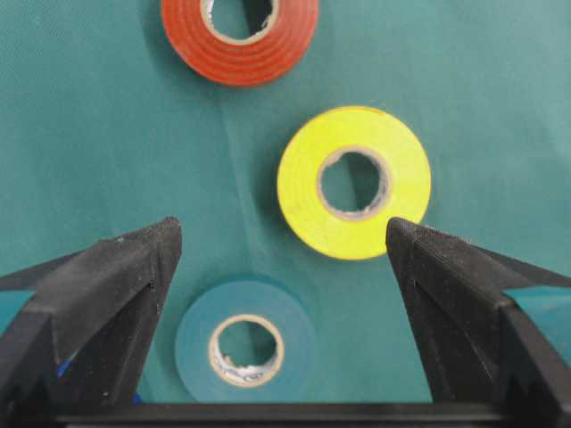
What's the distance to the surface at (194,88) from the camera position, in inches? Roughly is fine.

11 in.

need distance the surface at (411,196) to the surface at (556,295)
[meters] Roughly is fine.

0.18 m.

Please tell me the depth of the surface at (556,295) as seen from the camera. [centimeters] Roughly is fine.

10 cm.

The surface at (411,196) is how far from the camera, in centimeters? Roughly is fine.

28 cm.

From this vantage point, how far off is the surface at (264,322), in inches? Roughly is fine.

11 in.

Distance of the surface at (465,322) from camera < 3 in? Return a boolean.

False

